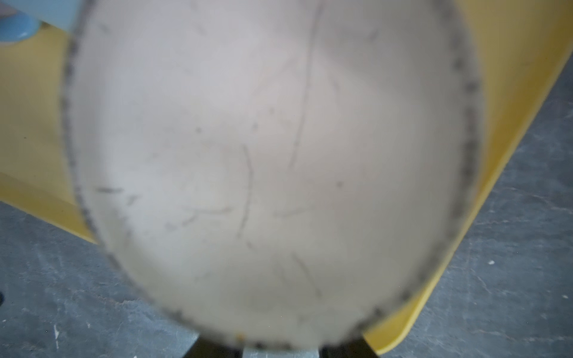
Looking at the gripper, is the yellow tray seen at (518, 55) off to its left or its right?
right
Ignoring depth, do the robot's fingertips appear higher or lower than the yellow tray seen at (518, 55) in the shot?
lower
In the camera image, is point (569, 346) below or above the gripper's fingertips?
below
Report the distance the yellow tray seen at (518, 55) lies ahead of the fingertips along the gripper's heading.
0.053 m
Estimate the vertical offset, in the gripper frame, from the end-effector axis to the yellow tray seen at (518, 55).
up 0.094 m
